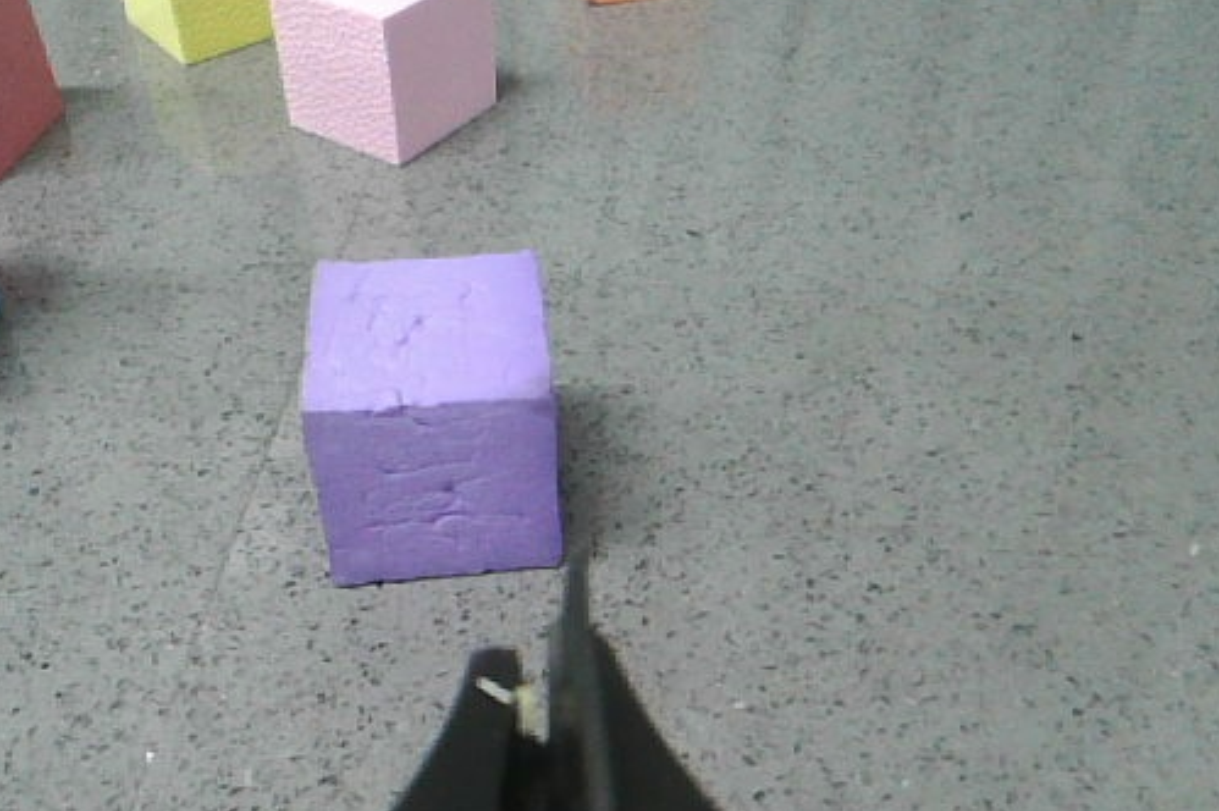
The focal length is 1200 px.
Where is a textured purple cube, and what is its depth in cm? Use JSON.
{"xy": [428, 404], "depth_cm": 27.0}
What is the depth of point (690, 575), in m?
0.304
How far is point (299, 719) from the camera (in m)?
0.278
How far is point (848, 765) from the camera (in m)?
0.261
